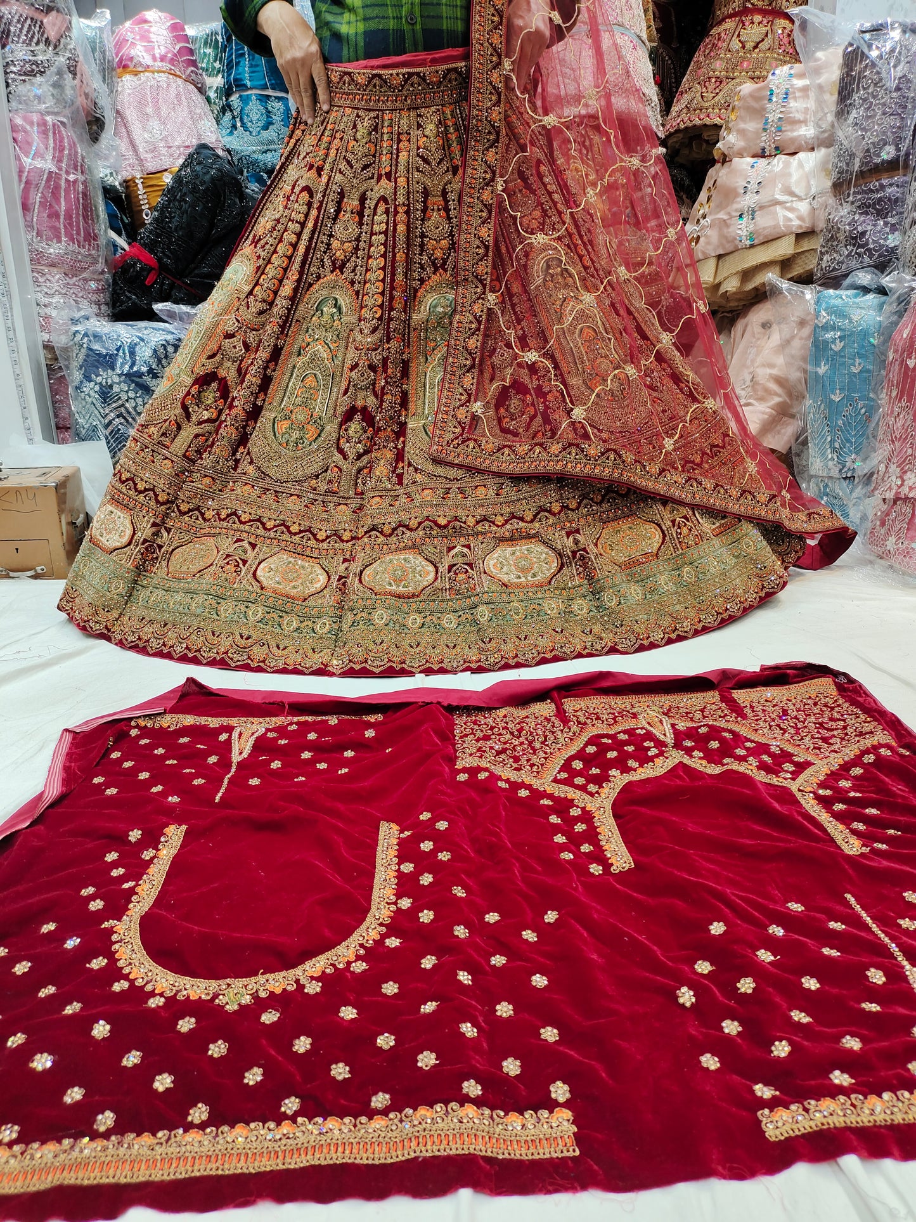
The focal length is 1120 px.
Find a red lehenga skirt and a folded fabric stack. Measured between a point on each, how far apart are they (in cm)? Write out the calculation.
Red lehenga skirt: at (470, 353), depth ≈ 168.4 cm
Folded fabric stack: at (766, 188), depth ≈ 217.1 cm
Difference across the image ≈ 71.9 cm
Depth difference = 217.1 - 168.4 = 48.7 cm
Straight-line distance = sqrt(difference across the image^2 + depth difference^2) = sqrt(71.9^2 + 48.7^2) = 86.8 cm
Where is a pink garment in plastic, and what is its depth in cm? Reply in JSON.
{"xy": [159, 96], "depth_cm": 260.9}
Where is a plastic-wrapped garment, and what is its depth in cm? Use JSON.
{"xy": [61, 210], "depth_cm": 237.6}
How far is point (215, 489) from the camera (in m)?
1.68
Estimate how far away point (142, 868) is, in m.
1.15
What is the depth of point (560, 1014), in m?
1.00
